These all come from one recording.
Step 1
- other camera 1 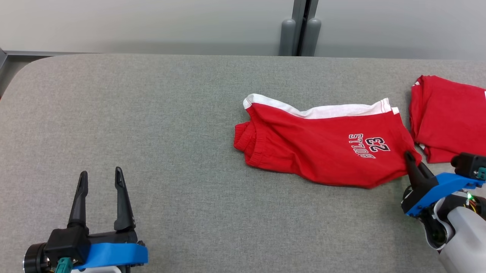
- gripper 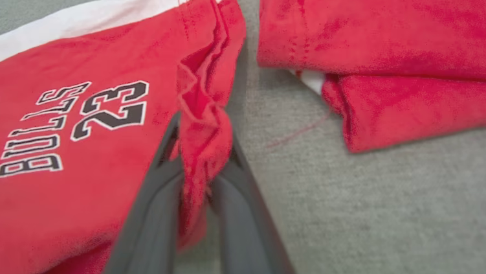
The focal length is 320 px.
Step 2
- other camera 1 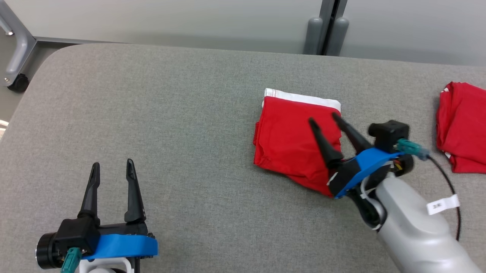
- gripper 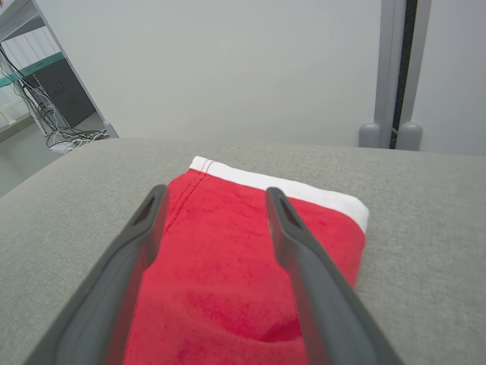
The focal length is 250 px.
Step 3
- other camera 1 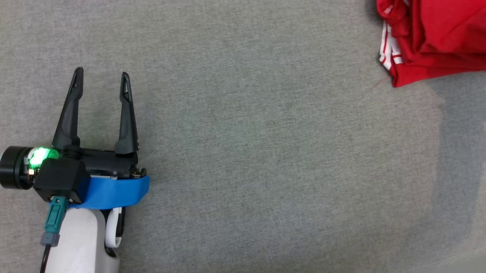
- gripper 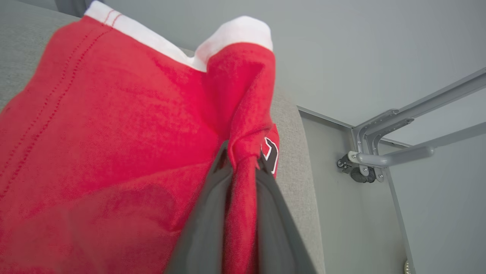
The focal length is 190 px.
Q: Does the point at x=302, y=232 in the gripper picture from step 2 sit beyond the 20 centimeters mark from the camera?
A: No.
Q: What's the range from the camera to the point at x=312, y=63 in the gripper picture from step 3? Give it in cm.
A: The camera is 54.3 centimeters from the point at x=312, y=63 in the gripper picture from step 3.
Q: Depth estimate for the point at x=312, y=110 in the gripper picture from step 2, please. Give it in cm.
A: I'd say 56.9 centimeters.
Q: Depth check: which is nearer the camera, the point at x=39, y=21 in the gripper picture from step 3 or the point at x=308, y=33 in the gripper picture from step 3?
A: The point at x=39, y=21 in the gripper picture from step 3 is nearer the lens.
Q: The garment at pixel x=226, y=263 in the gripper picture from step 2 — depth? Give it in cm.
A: About 16.1 centimeters from the camera.
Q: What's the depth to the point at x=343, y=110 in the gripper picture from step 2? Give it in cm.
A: It's about 53.9 centimeters away.
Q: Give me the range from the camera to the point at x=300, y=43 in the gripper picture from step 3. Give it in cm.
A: It's 49.6 centimeters away.
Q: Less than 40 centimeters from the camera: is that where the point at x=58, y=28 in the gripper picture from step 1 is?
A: Yes.
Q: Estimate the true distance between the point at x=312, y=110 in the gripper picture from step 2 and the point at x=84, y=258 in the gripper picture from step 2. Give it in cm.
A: Just about 51.5 centimeters.
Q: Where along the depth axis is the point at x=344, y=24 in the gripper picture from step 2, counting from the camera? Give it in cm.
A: That's 44.3 centimeters.
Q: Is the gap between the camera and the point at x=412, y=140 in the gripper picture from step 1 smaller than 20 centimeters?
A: Yes.
